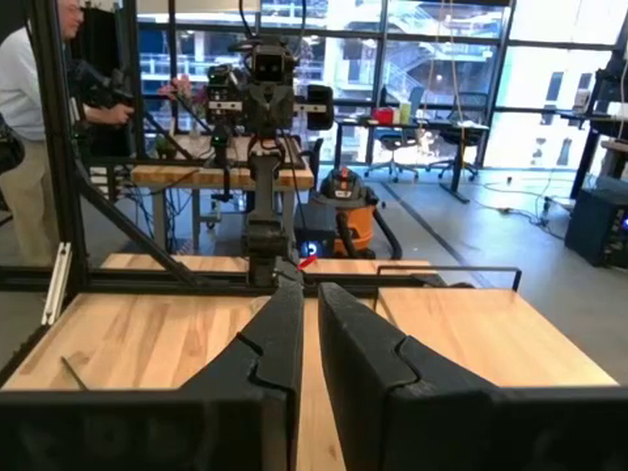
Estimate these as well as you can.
Q1. Which of the two, the point at (406, 144) or the point at (340, 200), is further from the camera?
A1. the point at (406, 144)

Q2. How do the point at (391, 102) and the point at (627, 331) compare, which is closer to the camera?
A2. the point at (627, 331)

Q3. Give the depth of the point at (446, 25) relative to the camera. I need it in feet.
A3. 14.4 ft

Q4. Which sits closer to the camera, the point at (602, 249) or the point at (21, 360), in this frame?
A4. the point at (21, 360)

Q5. Please determine how far apart the point at (21, 360) and the point at (406, 144) are. I need it in feet.
A5. 14.4 ft

Q6. What distance is there between the point at (340, 200) and the point at (602, 249), in feet?
A6. 6.2 ft

